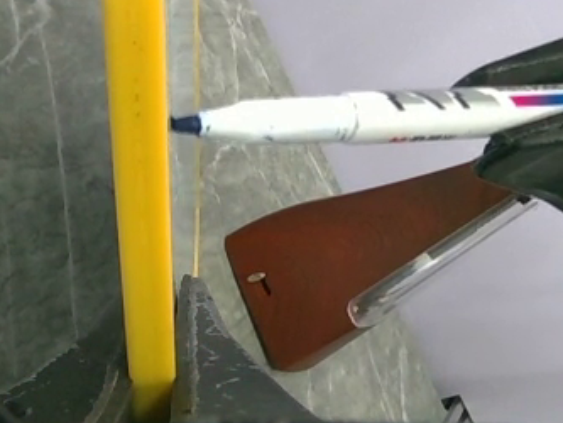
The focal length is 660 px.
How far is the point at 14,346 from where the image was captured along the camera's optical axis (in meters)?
0.291

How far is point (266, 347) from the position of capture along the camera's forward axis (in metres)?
0.465

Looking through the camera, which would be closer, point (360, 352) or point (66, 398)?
point (66, 398)

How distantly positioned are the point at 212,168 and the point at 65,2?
16.4 cm

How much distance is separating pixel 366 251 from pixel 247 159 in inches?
6.88

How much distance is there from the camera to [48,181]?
355 millimetres

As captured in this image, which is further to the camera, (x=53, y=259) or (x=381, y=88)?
(x=381, y=88)

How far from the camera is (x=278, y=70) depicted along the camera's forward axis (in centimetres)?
73.5

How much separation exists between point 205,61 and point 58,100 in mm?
220

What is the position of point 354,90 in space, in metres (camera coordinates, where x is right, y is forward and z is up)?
(0.079, 0.759, 0.136)

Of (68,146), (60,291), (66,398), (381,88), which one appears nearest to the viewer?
(66,398)

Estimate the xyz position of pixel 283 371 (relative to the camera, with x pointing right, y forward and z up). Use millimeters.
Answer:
(0, 471, -113)

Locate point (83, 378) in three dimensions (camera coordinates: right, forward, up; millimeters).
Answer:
(-26, 84, -22)

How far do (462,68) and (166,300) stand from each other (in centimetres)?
67.9

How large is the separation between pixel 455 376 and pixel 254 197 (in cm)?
34.4

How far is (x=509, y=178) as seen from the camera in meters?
0.147

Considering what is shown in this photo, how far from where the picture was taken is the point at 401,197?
1.418 feet

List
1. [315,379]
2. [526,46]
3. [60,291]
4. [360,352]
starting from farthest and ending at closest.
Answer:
[526,46], [360,352], [315,379], [60,291]

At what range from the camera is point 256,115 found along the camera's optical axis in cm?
11.5

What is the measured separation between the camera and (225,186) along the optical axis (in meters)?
0.522

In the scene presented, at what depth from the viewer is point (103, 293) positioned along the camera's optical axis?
0.356 meters

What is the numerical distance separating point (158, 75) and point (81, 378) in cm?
4.2

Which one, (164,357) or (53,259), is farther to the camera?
(53,259)
